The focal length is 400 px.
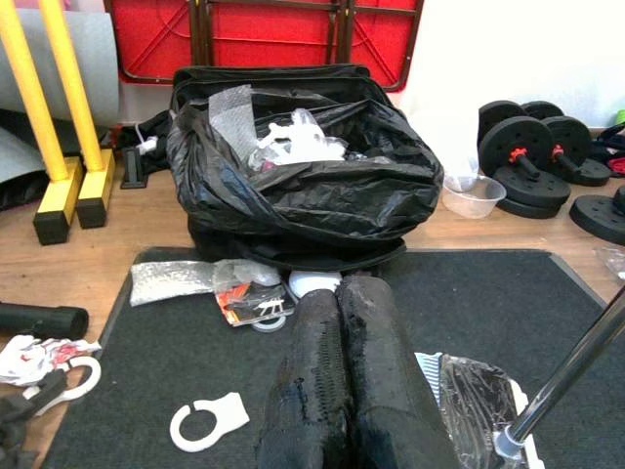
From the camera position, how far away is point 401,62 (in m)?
1.209

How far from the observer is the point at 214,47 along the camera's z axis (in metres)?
1.082

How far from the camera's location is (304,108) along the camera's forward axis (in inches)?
34.60

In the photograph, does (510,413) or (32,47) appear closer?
(510,413)

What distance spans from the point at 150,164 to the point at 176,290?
554 mm

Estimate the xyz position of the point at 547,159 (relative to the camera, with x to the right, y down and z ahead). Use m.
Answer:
(0.692, -0.224, 1.186)

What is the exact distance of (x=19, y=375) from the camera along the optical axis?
523mm

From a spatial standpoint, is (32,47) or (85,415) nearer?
(85,415)

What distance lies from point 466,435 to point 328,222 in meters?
0.385

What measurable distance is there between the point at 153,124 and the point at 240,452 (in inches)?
38.38

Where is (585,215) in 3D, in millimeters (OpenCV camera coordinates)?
(705, -48, 1036)

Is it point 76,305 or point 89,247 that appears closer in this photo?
point 76,305

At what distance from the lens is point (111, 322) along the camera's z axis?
0.649 metres

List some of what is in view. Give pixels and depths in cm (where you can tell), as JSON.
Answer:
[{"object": "clear bowl", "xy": [473, 196]}, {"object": "clear packet", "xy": [172, 279]}, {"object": "red-and-white wrapper", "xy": [39, 360], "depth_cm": 54.4}]

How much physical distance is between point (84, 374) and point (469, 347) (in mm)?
605

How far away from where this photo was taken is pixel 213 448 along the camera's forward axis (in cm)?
49.3

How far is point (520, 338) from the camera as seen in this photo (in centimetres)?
69.4

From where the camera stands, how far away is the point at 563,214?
1.104 metres
